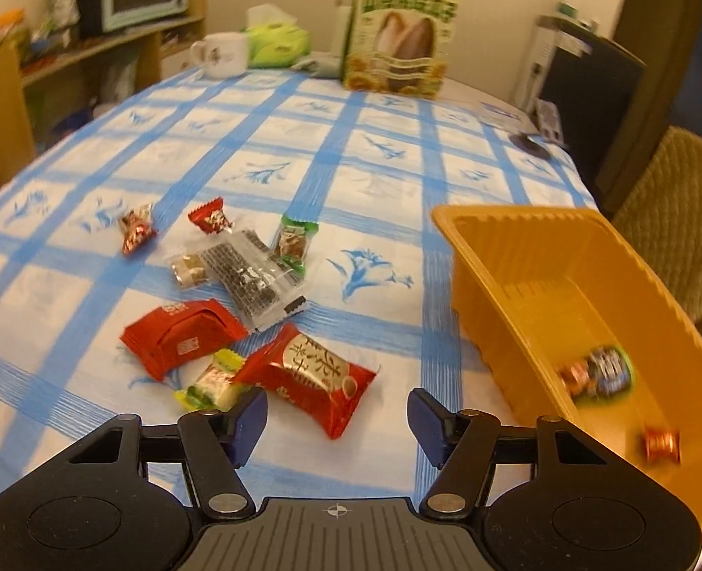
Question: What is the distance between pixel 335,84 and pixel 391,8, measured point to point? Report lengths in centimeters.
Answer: About 18.2cm apart.

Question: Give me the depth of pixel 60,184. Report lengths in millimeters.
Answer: About 307mm.

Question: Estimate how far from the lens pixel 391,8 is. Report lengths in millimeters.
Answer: The depth is 497mm.

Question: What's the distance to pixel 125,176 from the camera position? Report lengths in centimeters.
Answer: About 32.6cm from the camera.

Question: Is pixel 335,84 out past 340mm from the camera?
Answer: yes

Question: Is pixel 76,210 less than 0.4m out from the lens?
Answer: yes

